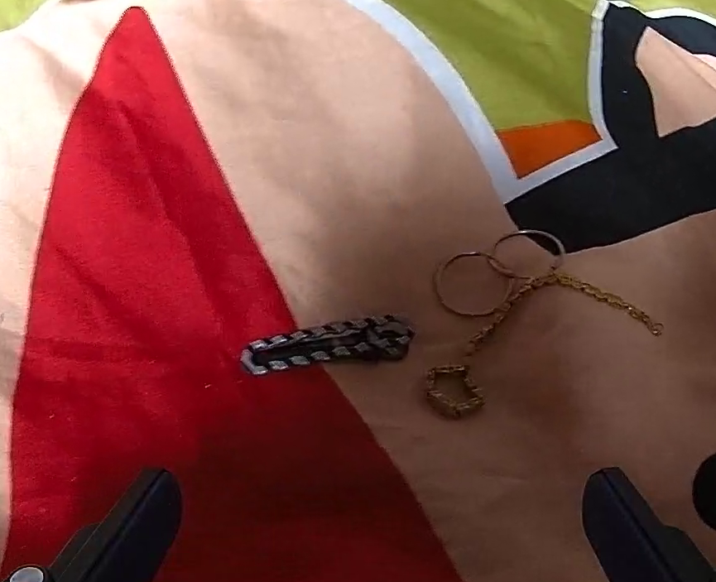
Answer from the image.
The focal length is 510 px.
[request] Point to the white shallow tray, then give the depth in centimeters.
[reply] not in the image
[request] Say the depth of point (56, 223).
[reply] 16.0cm
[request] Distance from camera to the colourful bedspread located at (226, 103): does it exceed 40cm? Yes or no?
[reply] no
